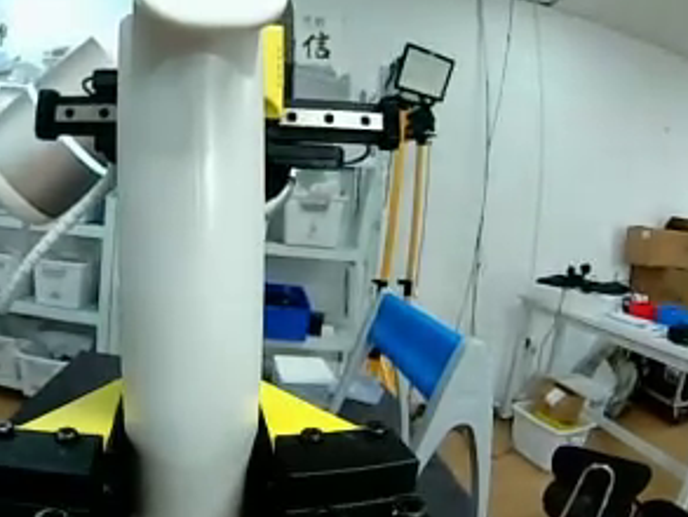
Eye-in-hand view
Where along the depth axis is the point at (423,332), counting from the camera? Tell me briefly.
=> Approximately 55 cm.
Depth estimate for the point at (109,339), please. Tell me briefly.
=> Close to 209 cm.
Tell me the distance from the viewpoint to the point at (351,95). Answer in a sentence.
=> I'd say 273 cm.
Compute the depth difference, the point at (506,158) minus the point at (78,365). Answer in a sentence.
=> It's 207 cm deeper.
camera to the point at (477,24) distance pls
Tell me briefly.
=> Estimated at 287 cm.
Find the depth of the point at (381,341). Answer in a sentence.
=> The camera is 66 cm from the point at (381,341).
